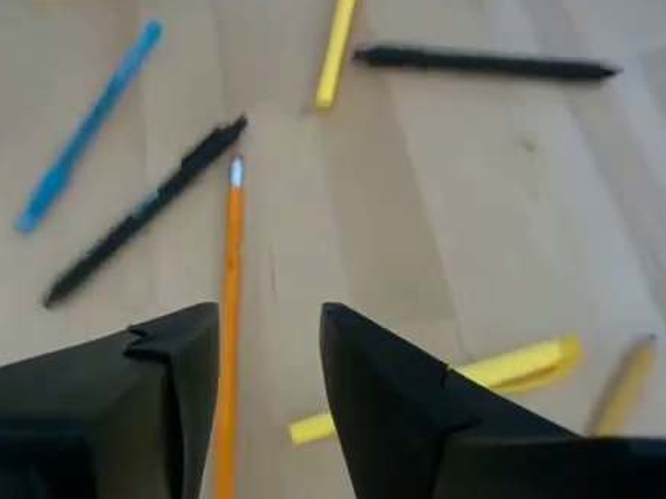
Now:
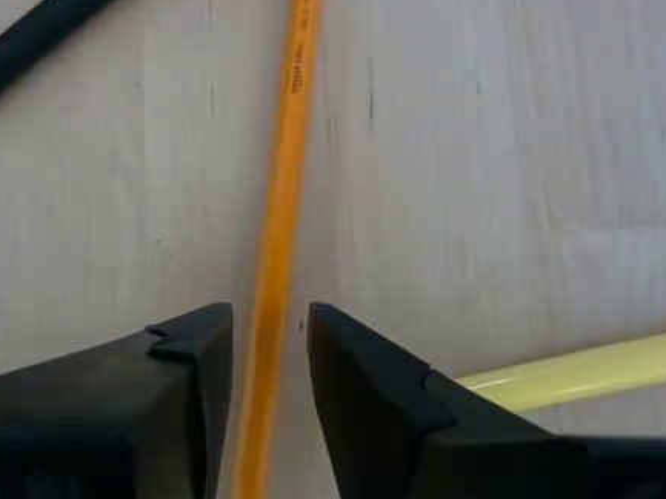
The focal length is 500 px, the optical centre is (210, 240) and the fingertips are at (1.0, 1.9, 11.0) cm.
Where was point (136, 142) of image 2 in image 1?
[153, 306]
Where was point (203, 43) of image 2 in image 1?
[185, 253]
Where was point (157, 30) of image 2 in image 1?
[159, 248]
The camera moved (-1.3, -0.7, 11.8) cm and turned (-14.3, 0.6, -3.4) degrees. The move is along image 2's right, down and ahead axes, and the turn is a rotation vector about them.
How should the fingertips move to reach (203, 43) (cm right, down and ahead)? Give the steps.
Match in image 1: (185, 253)
Lens distortion: small
Without the rotation = (185, 253) rotated by (14.3, -0.6, 3.4) degrees = (182, 125)
Shift in y = 125 - 43 = 82 px
Pixels from centre = 125 - 240 = -115 px
Depth = (focal length * move down - pixels from centre * move ahead) / shift = (500 * (-0.7) - (-115) * 11.8) / 82 = (-350 - (-1357)) / 82 = 1007 / 82 = 12.3 cm
Right of the camera = (x - centre x) * depth / focal length = (203 - 210) * 12.3 / 500 = -0.2 cm
Down from the camera = (y - centre y) * depth / focal length = (43 - 240) * 12.3 / 500 = -4.8 cm
Offset = (right, down, depth) - fingertips = (-0.2, -4.8, 12.3) - (1.0, 1.9, 11.0) = (-1.2, -6.7, 1.3) cm
Between the fingers? no
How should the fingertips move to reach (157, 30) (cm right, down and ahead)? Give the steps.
Match in image 1: (159, 248)
Lens distortion: small
Without the rotation = (159, 248) rotated by (14.3, -0.6, 3.4) degrees = (156, 118)
Shift in y = 118 - 30 = 88 px
Pixels from centre = 118 - 240 = -122 px
Depth = (focal length * move down - pixels from centre * move ahead) / shift = (500 * (-0.7) - (-122) * 11.8) / 88 = (-350 - (-1439.6)) / 88 = 1089.6 / 88 = 12.4 cm
Right of the camera = (x - centre x) * depth / focal length = (157 - 210) * 12.4 / 500 = -1.3 cm
Down from the camera = (y - centre y) * depth / focal length = (30 - 240) * 12.4 / 500 = -5.2 cm
Offset = (right, down, depth) - fingertips = (-1.3, -5.2, 12.4) - (1.0, 1.9, 11.0) = (-2.3, -7.1, 1.4) cm
Between the fingers? no
